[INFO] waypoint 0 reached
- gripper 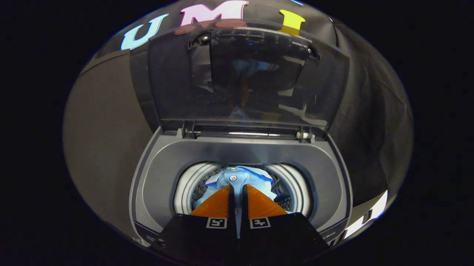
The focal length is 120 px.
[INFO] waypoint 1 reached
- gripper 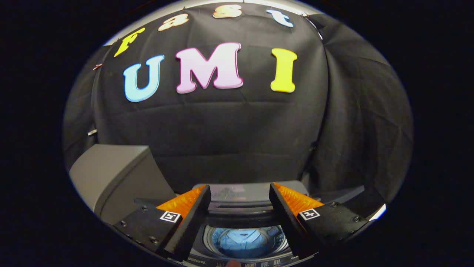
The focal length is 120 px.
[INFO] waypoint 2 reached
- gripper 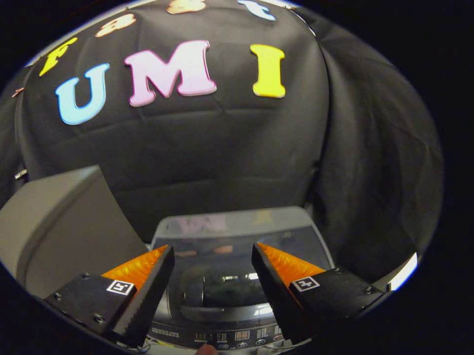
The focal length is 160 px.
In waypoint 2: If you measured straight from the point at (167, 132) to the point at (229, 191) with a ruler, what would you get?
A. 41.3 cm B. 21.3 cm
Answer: A.
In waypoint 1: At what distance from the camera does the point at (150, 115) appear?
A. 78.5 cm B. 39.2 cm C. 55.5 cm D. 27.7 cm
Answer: C.
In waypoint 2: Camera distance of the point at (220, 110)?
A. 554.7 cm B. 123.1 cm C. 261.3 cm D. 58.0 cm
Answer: D.
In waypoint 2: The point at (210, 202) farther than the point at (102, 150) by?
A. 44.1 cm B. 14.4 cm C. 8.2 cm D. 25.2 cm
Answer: D.
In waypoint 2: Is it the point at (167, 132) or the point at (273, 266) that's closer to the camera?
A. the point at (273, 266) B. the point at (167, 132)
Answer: A.
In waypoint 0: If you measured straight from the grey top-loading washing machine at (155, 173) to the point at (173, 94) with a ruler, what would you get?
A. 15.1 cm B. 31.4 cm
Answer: A.
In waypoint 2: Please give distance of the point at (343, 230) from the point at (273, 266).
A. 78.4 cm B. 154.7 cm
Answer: A.
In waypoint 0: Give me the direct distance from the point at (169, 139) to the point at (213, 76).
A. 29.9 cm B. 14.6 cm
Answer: B.
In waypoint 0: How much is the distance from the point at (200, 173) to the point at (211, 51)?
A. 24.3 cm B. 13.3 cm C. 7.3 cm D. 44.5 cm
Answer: A.
